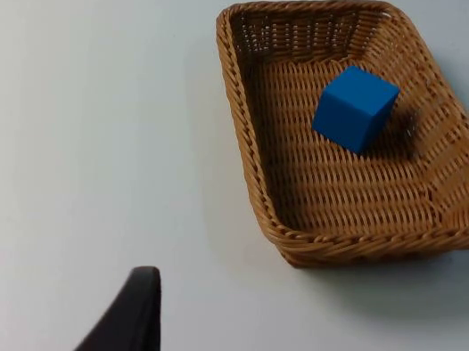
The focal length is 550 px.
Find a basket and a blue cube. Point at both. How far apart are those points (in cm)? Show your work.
Basket: at (333, 206), depth ≈ 47.7 cm
Blue cube: at (357, 102), depth ≈ 48.4 cm
Difference across the image ≈ 9.4 cm
Depth difference = 48.4 − 47.7 = 0.7 cm
Distance = √(difference across the image² + depth difference²) = √(9.4² + 0.7²) = 9.4 cm
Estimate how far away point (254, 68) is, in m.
0.59
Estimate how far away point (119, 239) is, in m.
0.46
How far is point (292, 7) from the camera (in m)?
0.57
